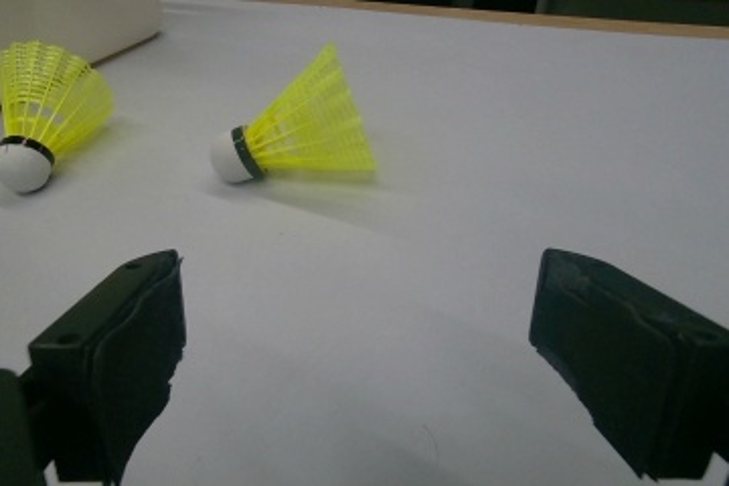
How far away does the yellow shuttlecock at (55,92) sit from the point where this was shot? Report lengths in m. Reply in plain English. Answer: The camera sees the yellow shuttlecock at (55,92) at a depth of 0.249 m.
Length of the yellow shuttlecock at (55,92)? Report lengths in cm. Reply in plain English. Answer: Taking its longest dimension, the yellow shuttlecock at (55,92) measures about 7.6 cm.
